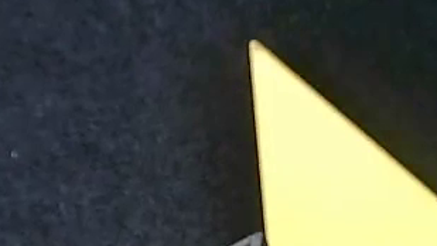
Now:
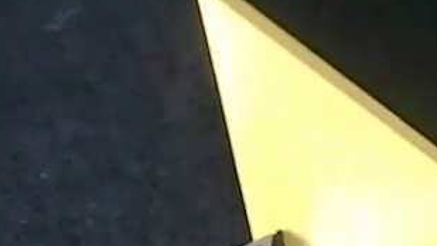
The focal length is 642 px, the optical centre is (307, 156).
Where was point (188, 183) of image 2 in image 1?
[165, 159]
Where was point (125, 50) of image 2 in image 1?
[96, 13]
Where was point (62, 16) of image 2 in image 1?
out of view
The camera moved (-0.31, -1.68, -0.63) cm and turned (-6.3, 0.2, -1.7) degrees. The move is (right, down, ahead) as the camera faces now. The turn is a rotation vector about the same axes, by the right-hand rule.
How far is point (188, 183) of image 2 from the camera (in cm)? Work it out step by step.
Match in image 1: (165, 159)
Lens distortion: small
Corrected for the turn = (165, 159) rotated by (6.3, -0.2, 1.7) degrees = (163, 84)
Parallax in y = 84 - 183 = -99 px
Pixels from centre = 84 - 156 = -72 px
Depth = (focal length * move down - pixels from centre * move ahead) / parallax = (642 * (-1.68) - (-72) * (-0.63)) / (-99) = (-1078.56 - 45.36) / (-99) = -1123.92 / (-99) = 11.4 cm
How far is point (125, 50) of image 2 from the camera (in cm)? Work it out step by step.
Match in image 1: (96, 13)
Lens distortion: small
Corrected for the turn = (96, 13) rotated by (6.3, -0.2, 1.7) degrees = (92, -70)
Parallax in y = -70 - 50 = -120 px
Pixels from centre = -70 - 156 = -226 px
Depth = (focal length * move down - pixels from centre * move ahead) / parallax = (642 * (-1.68) - (-226) * (-0.63)) / (-120) = (-1078.56 - 142.38) / (-120) = -1220.94 / (-120) = 10.2 cm
